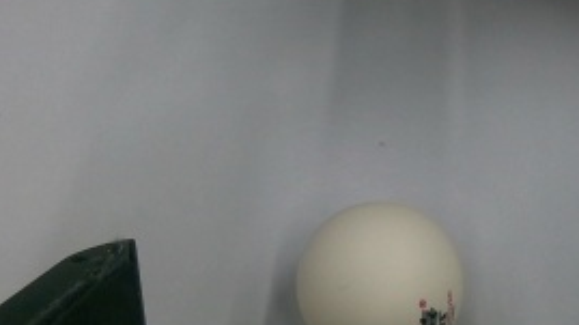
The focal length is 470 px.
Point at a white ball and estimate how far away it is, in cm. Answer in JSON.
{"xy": [382, 267], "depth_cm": 10.0}
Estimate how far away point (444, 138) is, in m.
0.16
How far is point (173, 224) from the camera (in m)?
0.15
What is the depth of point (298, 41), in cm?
18.5
